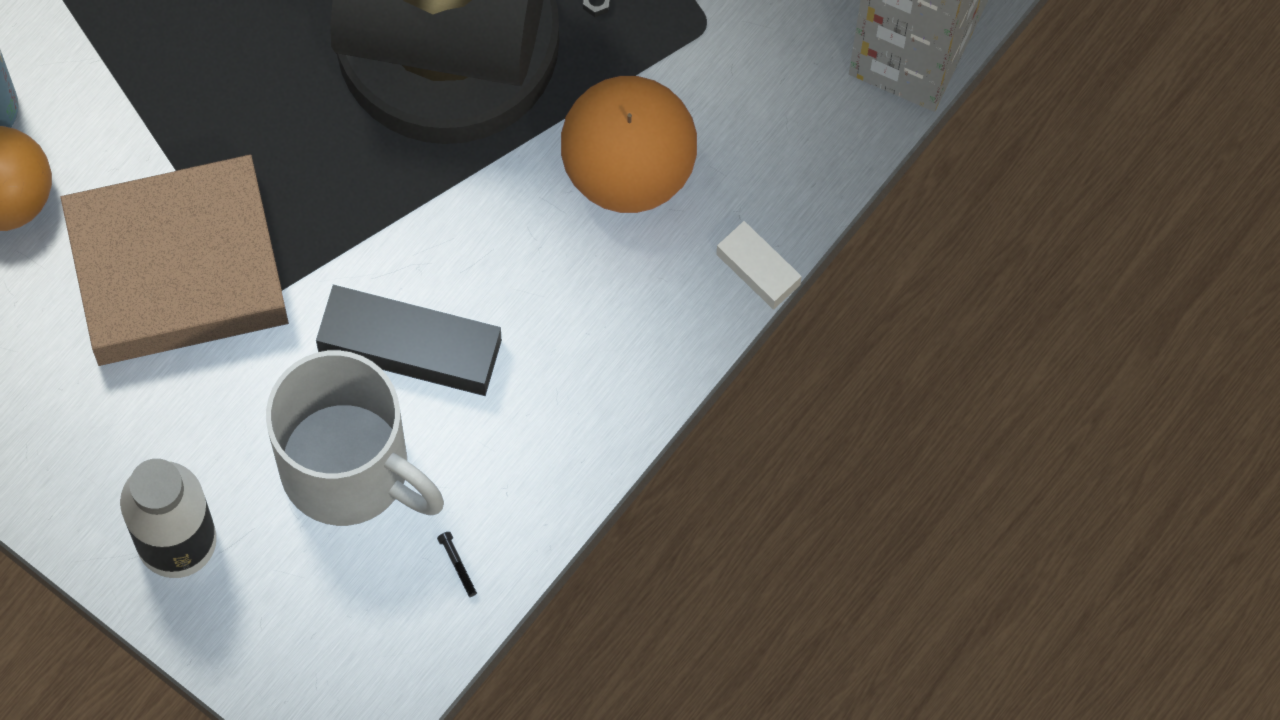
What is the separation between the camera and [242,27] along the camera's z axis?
2.511 metres

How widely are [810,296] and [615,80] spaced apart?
0.997 metres

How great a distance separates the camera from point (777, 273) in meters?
2.448

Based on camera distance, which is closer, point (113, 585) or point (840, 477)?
point (113, 585)

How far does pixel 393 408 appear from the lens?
7.747 feet

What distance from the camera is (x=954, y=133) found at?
346.1cm

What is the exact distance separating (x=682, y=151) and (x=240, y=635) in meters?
0.394

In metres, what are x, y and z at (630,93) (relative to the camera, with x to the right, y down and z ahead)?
(-0.006, -0.161, 2.422)

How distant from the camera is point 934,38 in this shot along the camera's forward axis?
2.397m

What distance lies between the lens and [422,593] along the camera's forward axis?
2.400 meters

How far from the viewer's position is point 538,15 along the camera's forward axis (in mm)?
2455

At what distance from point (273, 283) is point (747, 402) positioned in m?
1.014

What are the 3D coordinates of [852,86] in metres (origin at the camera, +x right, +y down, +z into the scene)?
(0.133, -0.171, 2.505)

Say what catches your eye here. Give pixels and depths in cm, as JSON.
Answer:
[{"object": "box", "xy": [174, 260], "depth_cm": 242.6}, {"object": "bottle", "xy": [168, 518], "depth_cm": 231.0}]

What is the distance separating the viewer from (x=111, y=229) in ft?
7.978

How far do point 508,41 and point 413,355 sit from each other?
0.655 feet

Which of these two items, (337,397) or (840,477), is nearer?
(337,397)
